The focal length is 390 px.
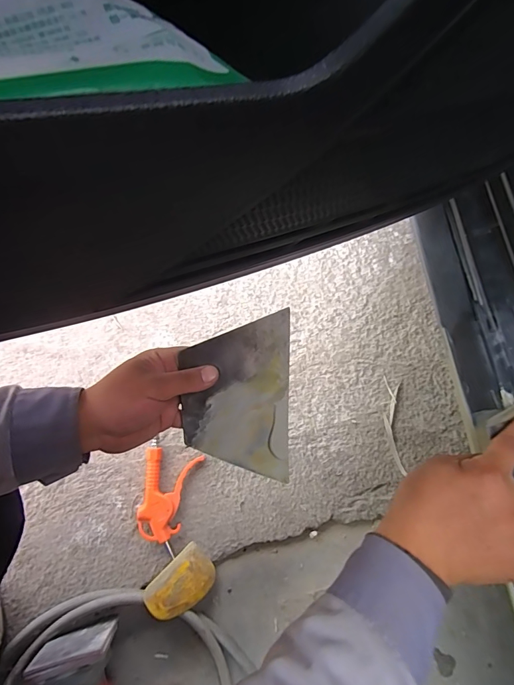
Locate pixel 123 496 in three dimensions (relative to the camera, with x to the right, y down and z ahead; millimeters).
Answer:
(-210, 242, 600)

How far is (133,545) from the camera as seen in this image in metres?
0.58

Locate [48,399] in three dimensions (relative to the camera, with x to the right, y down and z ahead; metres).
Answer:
(-0.180, 0.050, 0.332)

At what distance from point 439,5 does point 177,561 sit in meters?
0.64

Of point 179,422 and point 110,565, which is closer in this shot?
point 179,422

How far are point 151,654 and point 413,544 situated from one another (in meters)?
0.48

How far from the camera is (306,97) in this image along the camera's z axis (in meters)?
0.12

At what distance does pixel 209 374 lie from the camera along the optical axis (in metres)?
0.37

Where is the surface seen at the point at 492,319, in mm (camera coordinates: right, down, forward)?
(233, -22, 382)

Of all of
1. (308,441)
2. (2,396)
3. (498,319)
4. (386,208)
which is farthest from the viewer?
(308,441)

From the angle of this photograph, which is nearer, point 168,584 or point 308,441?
point 168,584

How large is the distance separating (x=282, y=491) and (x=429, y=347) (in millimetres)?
364

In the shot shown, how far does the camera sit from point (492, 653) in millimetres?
555

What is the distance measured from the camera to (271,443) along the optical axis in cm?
38.6

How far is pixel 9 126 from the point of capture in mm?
90

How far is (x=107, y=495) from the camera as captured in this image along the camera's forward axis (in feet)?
1.97

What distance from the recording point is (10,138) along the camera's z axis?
0.09m

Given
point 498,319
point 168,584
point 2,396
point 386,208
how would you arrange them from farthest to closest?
point 168,584 → point 498,319 → point 2,396 → point 386,208

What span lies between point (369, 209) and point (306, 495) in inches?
20.01

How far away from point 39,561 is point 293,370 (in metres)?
0.49

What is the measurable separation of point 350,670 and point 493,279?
0.36 m

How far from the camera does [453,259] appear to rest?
16.48 inches
